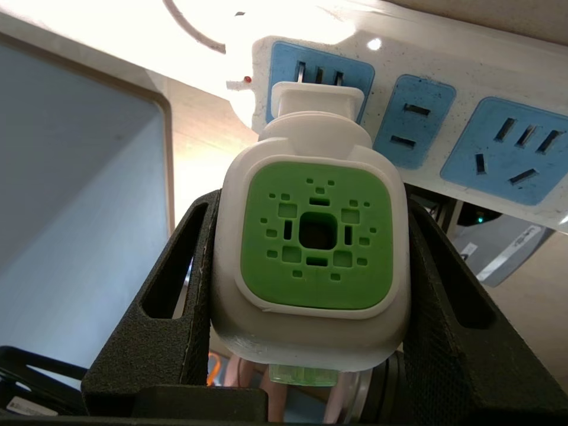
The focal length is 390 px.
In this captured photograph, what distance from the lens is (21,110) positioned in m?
1.037

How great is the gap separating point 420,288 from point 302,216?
1.34 inches

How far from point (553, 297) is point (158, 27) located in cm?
158.3

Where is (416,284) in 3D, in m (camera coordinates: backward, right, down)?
(-0.097, 0.033, 0.018)

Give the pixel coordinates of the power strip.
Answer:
(484,76)

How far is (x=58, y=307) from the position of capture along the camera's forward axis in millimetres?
1006

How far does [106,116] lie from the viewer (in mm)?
1113

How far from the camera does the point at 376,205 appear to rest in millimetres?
99

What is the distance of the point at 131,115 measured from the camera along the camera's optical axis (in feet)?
3.742

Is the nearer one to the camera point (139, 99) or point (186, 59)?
point (186, 59)

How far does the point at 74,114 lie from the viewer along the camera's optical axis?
108.1 centimetres

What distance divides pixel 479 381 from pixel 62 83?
1341 millimetres

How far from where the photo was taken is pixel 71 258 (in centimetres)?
99.7

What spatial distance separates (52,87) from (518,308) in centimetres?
175.2

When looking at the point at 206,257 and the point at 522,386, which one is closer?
the point at 522,386

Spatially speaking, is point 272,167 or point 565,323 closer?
point 272,167

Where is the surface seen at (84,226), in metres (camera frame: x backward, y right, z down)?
(-1.012, -0.536, 0.036)

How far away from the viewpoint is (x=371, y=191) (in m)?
0.100
